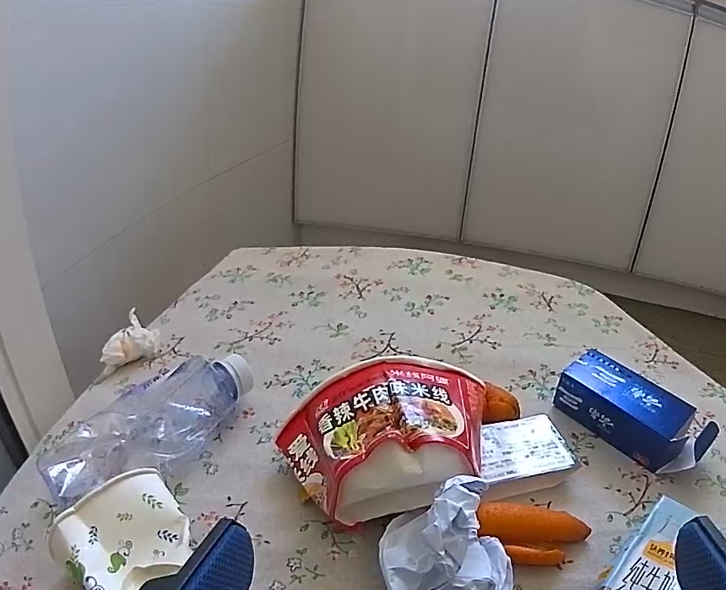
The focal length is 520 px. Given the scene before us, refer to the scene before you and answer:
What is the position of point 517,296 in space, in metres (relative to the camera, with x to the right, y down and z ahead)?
(0.167, 0.000, 0.548)

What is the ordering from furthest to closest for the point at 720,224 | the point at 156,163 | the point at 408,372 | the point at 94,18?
the point at 720,224
the point at 156,163
the point at 94,18
the point at 408,372

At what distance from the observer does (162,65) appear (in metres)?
0.642

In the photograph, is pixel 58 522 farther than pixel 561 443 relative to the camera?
No

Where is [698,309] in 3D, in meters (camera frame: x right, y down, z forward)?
(0.809, 0.010, 1.083)

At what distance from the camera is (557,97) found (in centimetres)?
96.4

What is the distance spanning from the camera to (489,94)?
1.001 m

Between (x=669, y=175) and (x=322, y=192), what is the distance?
77.1cm

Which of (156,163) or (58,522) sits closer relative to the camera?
(58,522)

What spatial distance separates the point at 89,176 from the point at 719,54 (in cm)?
112.4

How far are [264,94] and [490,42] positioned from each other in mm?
452

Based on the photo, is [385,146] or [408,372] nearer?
[408,372]

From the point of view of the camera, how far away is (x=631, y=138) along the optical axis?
3.129 ft

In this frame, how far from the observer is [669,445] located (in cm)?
30.9

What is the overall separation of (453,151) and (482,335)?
694 millimetres

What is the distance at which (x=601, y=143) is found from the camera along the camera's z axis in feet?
3.211

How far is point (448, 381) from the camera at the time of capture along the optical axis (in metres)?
0.331

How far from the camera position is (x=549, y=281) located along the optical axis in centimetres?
58.7

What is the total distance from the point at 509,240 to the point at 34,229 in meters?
0.949

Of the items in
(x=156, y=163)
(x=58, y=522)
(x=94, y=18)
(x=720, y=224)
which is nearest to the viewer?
(x=58, y=522)

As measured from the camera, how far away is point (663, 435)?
1.023 ft

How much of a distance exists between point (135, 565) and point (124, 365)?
23.4cm

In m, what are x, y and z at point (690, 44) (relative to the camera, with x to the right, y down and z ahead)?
(0.624, -0.552, 0.826)
